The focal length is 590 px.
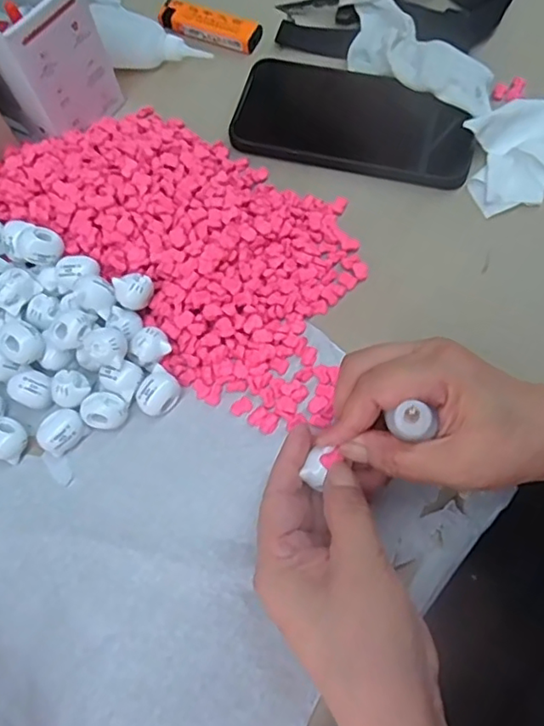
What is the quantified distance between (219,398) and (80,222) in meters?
0.138

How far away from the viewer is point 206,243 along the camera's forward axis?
1.145 feet

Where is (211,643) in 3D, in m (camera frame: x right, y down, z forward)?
(-0.030, 0.138, 0.300)

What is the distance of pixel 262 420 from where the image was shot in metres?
0.338

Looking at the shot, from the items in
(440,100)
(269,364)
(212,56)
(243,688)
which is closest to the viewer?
(243,688)

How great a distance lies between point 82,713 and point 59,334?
19.0cm

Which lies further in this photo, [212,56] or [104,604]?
[212,56]

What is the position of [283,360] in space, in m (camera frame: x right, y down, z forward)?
(0.007, -0.002, 0.348)

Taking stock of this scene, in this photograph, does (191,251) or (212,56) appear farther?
(212,56)

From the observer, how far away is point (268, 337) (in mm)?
347

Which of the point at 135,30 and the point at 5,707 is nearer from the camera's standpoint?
the point at 5,707

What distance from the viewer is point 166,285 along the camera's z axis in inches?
13.88

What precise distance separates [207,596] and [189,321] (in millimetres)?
151

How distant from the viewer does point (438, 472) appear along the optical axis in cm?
26.9

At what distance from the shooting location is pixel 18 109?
404 millimetres

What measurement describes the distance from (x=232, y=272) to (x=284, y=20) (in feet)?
0.744

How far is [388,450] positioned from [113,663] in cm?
17.0

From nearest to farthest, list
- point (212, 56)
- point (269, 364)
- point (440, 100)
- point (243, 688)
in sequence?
point (243, 688)
point (269, 364)
point (440, 100)
point (212, 56)

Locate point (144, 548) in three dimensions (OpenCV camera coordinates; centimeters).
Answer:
(-6.7, 9.7, 31.8)

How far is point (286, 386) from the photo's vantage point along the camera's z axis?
340mm

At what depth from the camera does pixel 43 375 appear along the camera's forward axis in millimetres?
349

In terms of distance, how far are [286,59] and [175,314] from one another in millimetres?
215

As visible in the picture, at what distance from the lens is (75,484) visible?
336 millimetres
